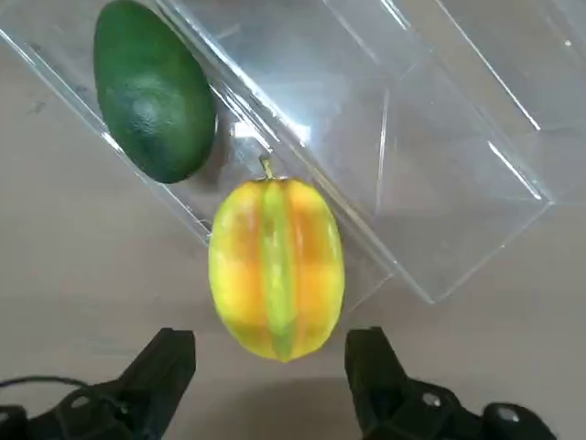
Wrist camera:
Let me know the depth of the ridged yellow-orange star fruit.
[A] 7 inches [B] 2 inches [C] 1 inch [D] 4 inches
A

Could you tell me whether the ridged yellow-orange star fruit would fit into a gap 2 inches wide?
[A] No [B] Yes
A

